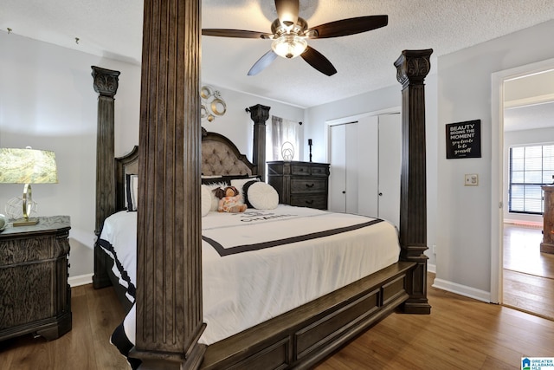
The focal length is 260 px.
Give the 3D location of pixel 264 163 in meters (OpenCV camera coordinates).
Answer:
(-0.19, -0.33, 3.94)

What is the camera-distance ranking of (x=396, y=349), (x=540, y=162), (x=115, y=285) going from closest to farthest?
(x=396, y=349), (x=115, y=285), (x=540, y=162)

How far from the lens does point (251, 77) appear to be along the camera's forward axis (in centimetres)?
344

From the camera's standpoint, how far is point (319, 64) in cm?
230

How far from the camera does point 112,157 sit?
2.73 metres

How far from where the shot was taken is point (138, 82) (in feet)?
10.2

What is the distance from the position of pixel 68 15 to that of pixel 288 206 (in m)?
2.66

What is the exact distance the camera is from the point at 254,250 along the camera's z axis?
1362 mm

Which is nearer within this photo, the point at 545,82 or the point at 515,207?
the point at 545,82

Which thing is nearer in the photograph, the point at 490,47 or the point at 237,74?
the point at 490,47

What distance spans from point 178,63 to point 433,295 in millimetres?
2970

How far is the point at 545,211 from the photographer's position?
13.5ft

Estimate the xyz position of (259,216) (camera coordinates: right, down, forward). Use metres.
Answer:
(-0.16, 0.28, 2.36)

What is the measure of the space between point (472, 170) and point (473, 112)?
0.58 m

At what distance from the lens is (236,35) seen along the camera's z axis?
78.9 inches

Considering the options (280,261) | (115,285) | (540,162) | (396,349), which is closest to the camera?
(280,261)

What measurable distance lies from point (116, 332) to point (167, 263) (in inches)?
21.8

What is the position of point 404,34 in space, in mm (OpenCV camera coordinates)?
(1168, -1378, 2396)

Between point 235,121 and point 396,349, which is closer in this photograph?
point 396,349

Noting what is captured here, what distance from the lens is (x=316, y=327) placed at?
151 cm

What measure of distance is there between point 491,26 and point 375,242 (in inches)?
84.6

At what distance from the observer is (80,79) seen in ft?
8.87

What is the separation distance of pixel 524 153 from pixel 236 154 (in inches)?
305
